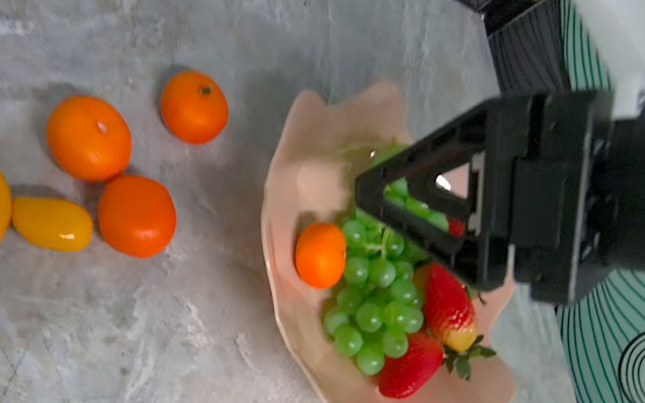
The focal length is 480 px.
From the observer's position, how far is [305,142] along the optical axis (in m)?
0.328

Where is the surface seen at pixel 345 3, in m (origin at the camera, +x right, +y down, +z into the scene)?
(0.018, -0.172, 0.501)

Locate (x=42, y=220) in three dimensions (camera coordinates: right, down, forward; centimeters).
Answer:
(-13.7, 0.9, 22.1)

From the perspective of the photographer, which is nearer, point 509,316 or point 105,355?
point 105,355

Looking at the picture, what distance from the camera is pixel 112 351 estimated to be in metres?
0.236

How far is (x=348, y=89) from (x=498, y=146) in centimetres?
29.5

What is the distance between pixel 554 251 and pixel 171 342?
19.8 centimetres

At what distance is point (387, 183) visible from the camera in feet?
0.747

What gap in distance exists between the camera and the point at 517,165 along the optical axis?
170mm

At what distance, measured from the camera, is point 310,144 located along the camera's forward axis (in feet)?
1.111

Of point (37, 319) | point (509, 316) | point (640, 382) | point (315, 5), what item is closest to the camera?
point (37, 319)

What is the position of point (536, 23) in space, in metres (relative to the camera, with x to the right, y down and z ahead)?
(0.278, -0.212, 0.721)

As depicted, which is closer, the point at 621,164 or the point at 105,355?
the point at 621,164

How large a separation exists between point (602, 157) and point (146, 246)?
20.3 centimetres

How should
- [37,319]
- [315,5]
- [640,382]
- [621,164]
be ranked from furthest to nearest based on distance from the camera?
[640,382] > [315,5] > [37,319] > [621,164]

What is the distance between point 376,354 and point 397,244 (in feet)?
0.282

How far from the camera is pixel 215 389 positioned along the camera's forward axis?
26.8 centimetres

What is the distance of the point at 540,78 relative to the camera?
2.332 feet

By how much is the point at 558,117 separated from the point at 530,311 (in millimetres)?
447

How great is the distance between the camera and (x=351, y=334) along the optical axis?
0.314 meters

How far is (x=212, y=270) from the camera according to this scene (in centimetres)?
29.6

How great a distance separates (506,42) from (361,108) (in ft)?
1.553

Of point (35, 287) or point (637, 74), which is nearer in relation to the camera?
point (637, 74)
